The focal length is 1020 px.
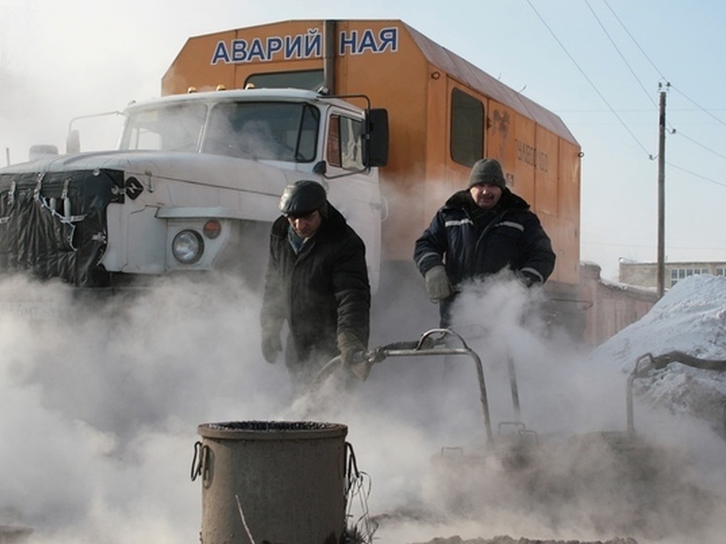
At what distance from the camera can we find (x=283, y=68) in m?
9.51

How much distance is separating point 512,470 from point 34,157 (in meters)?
5.04

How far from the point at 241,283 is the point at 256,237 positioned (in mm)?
458

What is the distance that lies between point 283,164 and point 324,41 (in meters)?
1.74

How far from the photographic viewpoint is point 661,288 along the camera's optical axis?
99.7ft

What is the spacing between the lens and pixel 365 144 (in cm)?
826

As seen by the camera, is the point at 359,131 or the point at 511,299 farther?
the point at 359,131

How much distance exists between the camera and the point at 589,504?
507 cm

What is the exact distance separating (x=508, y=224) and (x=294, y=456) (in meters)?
3.39

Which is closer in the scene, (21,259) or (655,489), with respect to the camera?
(655,489)

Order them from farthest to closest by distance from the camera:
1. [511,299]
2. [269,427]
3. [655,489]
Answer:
1. [511,299]
2. [655,489]
3. [269,427]

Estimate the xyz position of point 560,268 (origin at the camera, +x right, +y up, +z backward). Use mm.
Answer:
(2369, 39, -12128)

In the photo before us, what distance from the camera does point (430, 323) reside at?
8997 millimetres

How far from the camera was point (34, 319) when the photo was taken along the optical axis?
6.81 meters

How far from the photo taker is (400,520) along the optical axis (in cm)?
517

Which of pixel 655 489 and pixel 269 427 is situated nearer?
pixel 269 427

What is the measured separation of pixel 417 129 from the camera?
9.05 m

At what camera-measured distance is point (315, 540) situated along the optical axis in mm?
3628

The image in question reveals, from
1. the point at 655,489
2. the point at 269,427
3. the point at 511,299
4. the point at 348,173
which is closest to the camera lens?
the point at 269,427

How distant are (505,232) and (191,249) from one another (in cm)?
217

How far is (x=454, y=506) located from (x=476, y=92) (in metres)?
5.67

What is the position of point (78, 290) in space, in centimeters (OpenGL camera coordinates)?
(-191, -12, -685)

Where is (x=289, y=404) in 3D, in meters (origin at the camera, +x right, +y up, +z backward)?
(-0.45, -0.81, -6.26)
